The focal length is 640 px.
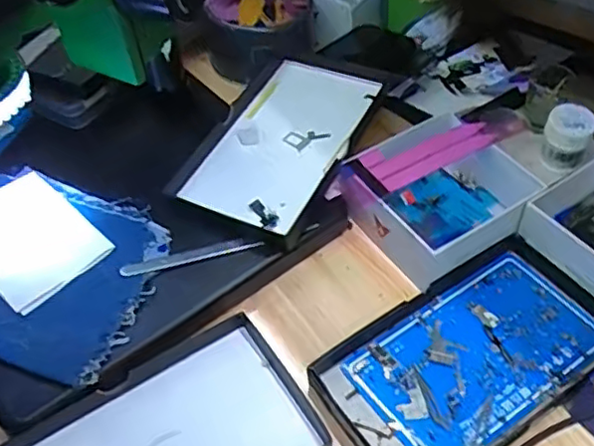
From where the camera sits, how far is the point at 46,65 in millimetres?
526

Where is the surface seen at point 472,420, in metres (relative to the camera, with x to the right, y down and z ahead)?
(0.099, 0.111, 0.359)

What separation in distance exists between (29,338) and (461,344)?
26.2 centimetres

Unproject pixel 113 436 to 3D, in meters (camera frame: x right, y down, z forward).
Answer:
(-0.103, 0.121, 0.368)

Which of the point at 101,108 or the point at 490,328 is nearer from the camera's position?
the point at 490,328

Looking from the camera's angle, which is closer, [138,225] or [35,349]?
[35,349]

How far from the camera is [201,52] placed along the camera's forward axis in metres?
0.597

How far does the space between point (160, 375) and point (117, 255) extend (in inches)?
3.51

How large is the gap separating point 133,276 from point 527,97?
1.119 ft

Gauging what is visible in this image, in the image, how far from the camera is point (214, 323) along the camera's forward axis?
41.1 centimetres

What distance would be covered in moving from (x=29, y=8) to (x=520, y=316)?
33.1cm

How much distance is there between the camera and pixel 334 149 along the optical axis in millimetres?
481

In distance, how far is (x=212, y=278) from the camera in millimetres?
419

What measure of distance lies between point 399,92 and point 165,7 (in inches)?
8.54

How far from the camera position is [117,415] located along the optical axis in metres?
0.376

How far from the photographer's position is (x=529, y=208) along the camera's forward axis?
421 millimetres

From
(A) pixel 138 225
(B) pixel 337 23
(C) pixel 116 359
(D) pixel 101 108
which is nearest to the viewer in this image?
(C) pixel 116 359

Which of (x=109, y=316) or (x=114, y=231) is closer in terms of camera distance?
(x=109, y=316)

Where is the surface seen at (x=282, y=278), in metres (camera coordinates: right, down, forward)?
(-0.010, 0.038, 0.437)

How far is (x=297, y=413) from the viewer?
1.242 ft

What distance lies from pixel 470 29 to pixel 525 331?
0.313 meters

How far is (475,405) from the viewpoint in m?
0.365

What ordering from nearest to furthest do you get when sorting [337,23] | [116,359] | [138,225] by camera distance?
[116,359], [138,225], [337,23]
